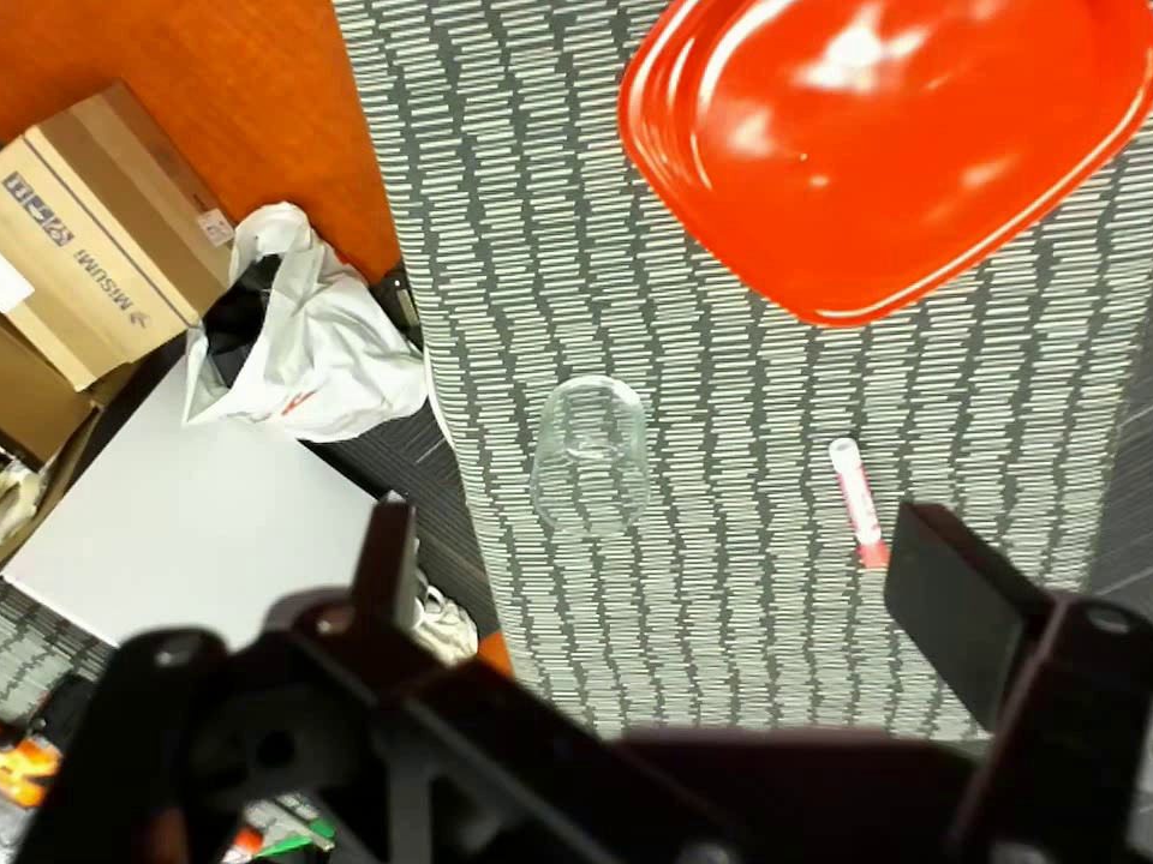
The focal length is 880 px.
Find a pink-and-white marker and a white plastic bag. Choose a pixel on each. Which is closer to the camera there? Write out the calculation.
Pink-and-white marker: at (842, 448), depth ≈ 63.4 cm
White plastic bag: at (329, 379), depth ≈ 115.3 cm
Depths: 63.4 < 115.3
Closer: pink-and-white marker
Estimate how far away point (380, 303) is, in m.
1.257
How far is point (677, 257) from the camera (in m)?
0.580
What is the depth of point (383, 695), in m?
0.096
